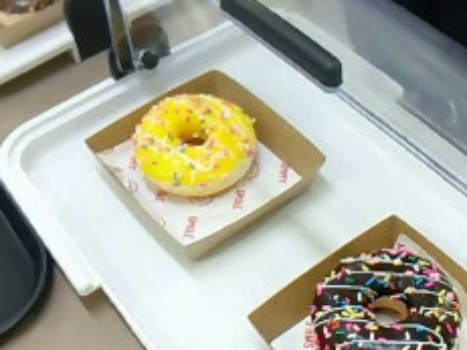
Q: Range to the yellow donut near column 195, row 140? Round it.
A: 58 centimeters
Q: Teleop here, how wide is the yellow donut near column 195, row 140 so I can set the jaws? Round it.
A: 9 centimeters
